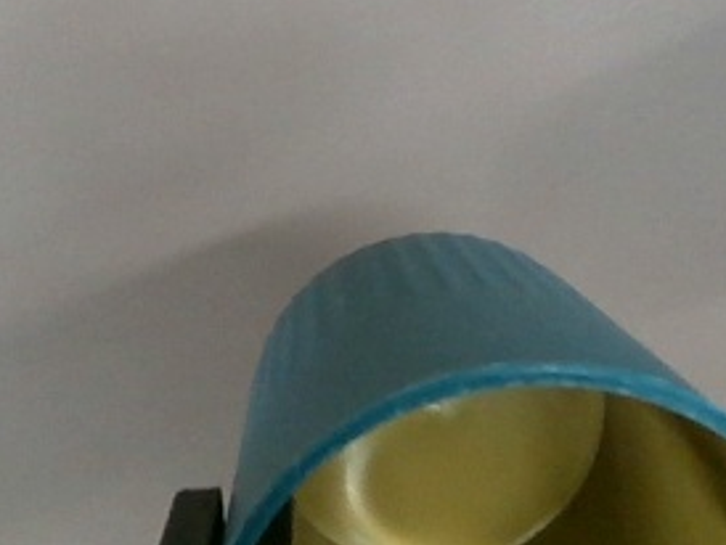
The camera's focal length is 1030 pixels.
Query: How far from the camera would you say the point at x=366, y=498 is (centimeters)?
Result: Estimated at 21.6 cm.
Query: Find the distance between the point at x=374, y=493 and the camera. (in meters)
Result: The camera is 0.216 m from the point at x=374, y=493.
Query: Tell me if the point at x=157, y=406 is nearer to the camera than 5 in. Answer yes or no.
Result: No
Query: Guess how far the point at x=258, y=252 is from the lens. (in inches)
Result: The point at x=258, y=252 sits about 11.8 in away.
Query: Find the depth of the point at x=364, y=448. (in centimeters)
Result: Roughly 21.3 cm from the viewpoint.
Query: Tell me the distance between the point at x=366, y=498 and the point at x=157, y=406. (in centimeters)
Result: Somewhere around 12.1 cm.
